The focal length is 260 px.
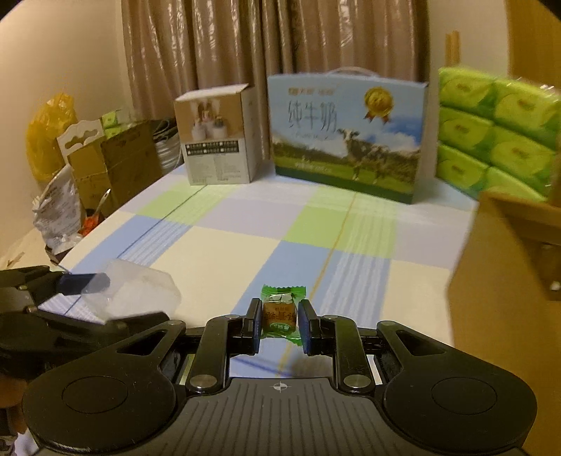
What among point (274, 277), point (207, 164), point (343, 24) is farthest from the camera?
point (343, 24)

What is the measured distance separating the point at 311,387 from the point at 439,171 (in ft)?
1.873

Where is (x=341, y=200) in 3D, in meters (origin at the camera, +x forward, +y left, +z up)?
(0.432, -0.106, 0.073)

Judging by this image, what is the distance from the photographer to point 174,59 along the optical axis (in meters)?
1.194

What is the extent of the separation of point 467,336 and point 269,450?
0.215 m

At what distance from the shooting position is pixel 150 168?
121.4 centimetres

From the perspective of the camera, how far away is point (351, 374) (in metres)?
0.060

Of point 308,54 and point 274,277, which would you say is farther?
point 308,54

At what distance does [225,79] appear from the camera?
4.091ft

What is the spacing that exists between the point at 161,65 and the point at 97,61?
536 mm

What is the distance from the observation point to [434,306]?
244mm

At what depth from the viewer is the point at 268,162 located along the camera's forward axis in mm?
578

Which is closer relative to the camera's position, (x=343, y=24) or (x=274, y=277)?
(x=274, y=277)

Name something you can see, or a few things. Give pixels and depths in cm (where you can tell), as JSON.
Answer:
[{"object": "green-wrapped candy", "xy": [280, 312], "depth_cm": 12.5}, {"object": "brown cardboard box", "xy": [508, 280]}]

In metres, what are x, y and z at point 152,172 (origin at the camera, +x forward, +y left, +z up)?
(1.230, 0.663, 0.372)

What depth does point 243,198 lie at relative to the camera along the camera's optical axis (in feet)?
1.509

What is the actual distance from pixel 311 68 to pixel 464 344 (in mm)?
1312

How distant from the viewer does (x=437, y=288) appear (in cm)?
26.3
